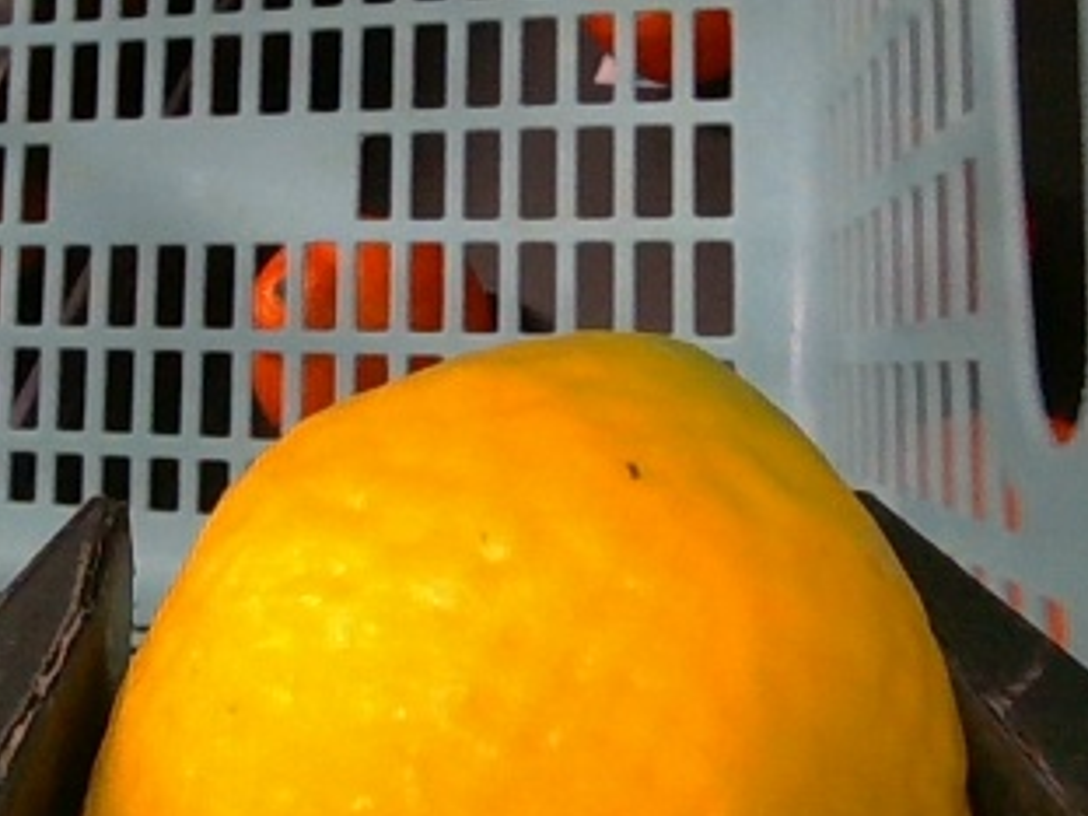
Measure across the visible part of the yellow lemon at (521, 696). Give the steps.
Actual span ≈ 4.6 cm
Edge pixels: (117, 696), (953, 696)
Apparent span = 953 - 117 = 836 px
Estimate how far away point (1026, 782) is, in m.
0.07
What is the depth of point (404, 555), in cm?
7.0
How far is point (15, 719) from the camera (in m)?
0.07
